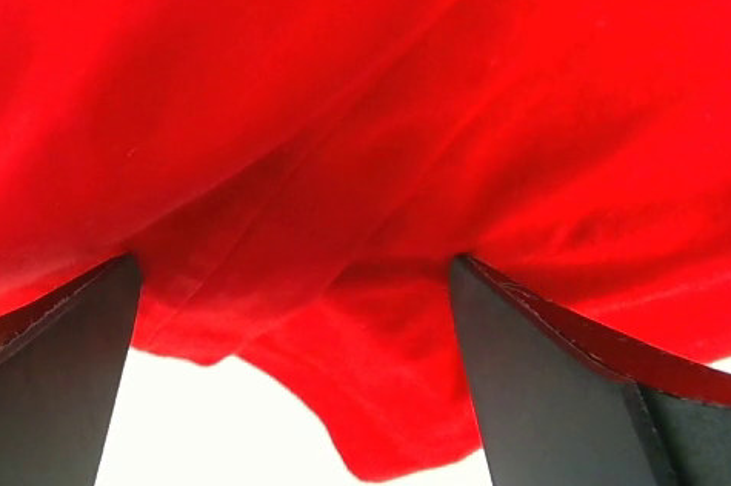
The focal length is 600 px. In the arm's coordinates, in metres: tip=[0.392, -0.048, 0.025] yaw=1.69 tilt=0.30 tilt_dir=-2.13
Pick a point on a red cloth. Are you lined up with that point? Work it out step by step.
Red cloth: at (310, 53)
Where the gripper would land: (291, 262)
Gap right in the image: about 0.005 m
Gap up in the image: about 0.057 m
Image right, in the arm's axes = (cos(yaw), sin(yaw)) = (cos(1.69), sin(1.69)) = (-0.119, 0.993)
Image up, in the arm's axes = (-sin(yaw), cos(yaw)) = (-0.993, -0.119)
Move = gap right * image right + gap up * image up = 0.005 * (-0.119, 0.993) + 0.057 * (-0.993, -0.119) = (-0.057, -0.002) m
Goal = tip + move = (0.392, -0.048) + (-0.057, -0.002) = (0.335, -0.050) m
Length of the move = sqrt((-0.057)^2 + (-0.002)^2) = 0.057 m
Lined up (within 0.02 m)? 0.057 >= 0.02, so no
